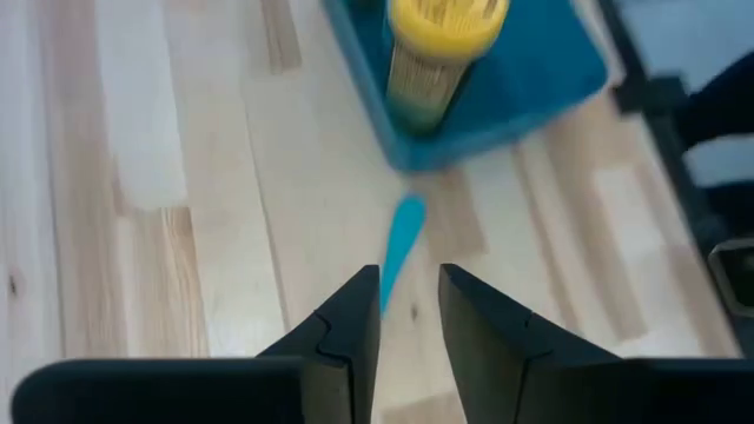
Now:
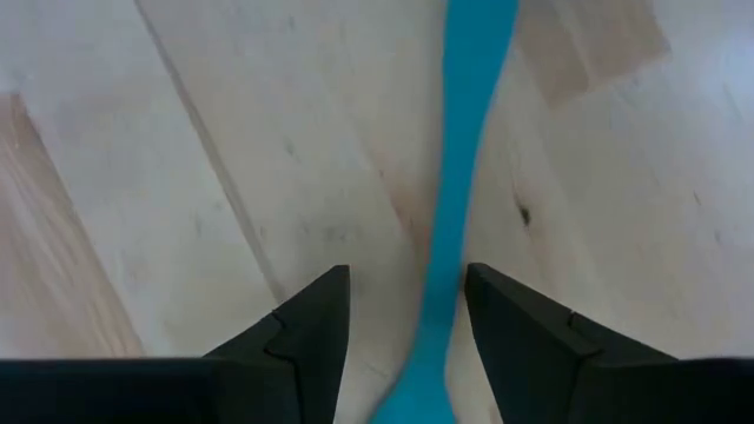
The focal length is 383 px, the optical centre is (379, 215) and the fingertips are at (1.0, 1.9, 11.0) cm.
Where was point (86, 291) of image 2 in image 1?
[190, 311]
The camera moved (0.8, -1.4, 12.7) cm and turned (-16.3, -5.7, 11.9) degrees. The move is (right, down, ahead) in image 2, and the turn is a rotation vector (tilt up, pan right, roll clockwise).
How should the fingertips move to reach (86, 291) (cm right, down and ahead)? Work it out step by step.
Match in image 1: (190, 311)
Lens distortion: small
With the camera's turn undone = (190, 311) rotated by (16.3, 5.7, -11.9) degrees = (253, 229)
Parallax in x = 253 − 86 = 167 px
Pixels from centre = 253 − 379 = -126 px
Depth = (focal length × move right − pixels from centre × move ahead) ÷ parallax = (383 × 0.8 − (-126) × 12.7) ÷ 167 = (306.4 − (-1600.2)) ÷ 167 = 1906.6 ÷ 167 = 11.4 cm
Right of the camera ≈ -8.9 cm
Down from the camera ≈ 2.3 cm
From the fingertips = (right, down, depth) − fingertips = (-8.9, 2.3, 11.4) − (1.0, 1.9, 11.0) = (-9.9, 0.4, 0.4) cm
Between the fingers? no
